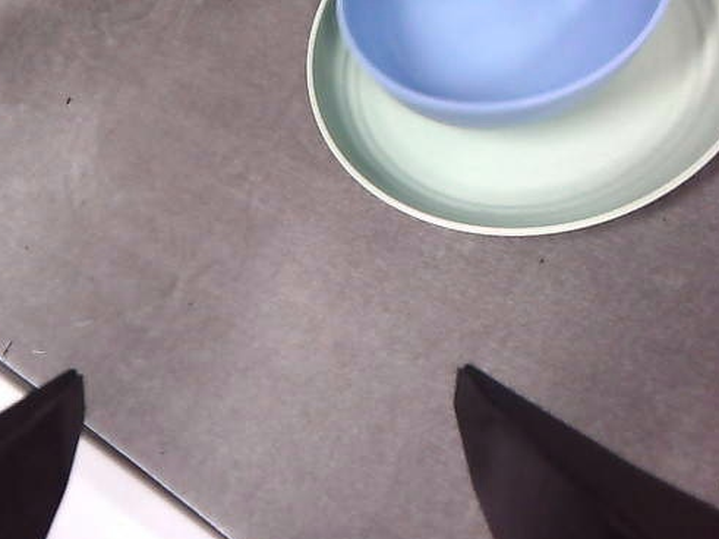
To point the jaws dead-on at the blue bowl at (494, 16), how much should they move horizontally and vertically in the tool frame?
Right by 11.5 cm and up by 5.1 cm.

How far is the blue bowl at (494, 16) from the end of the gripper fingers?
About 28.3 cm.

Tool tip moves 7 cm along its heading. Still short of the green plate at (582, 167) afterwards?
Yep.

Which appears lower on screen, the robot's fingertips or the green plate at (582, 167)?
The robot's fingertips.

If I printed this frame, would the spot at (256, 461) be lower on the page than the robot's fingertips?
Yep.

